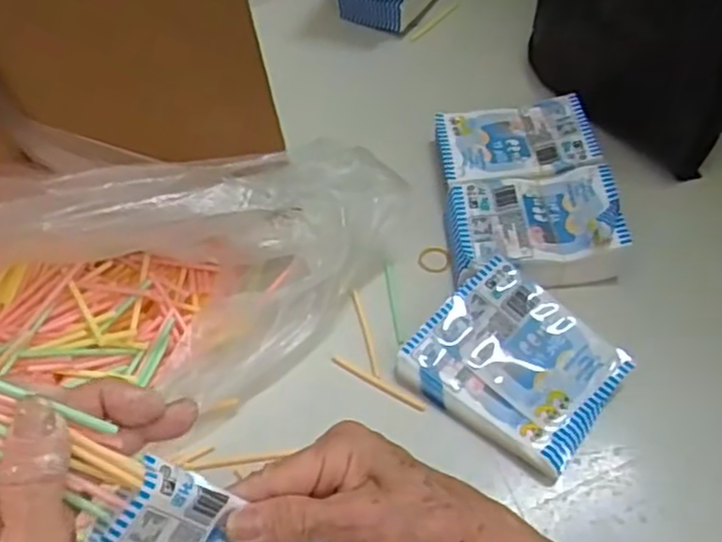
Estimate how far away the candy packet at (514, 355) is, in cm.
40.8
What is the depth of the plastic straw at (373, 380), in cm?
41.7
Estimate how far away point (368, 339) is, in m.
0.433
